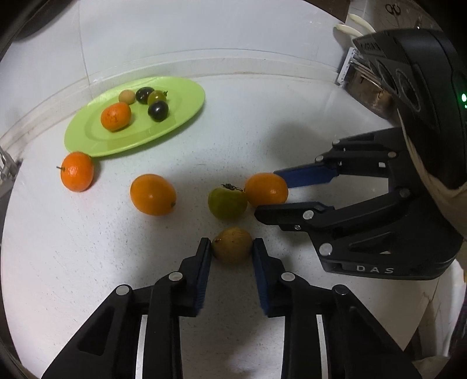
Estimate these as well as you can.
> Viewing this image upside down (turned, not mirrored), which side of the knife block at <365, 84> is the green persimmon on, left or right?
right
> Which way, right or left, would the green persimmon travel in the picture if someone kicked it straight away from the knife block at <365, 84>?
left
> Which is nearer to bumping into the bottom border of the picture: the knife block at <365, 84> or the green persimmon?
the green persimmon
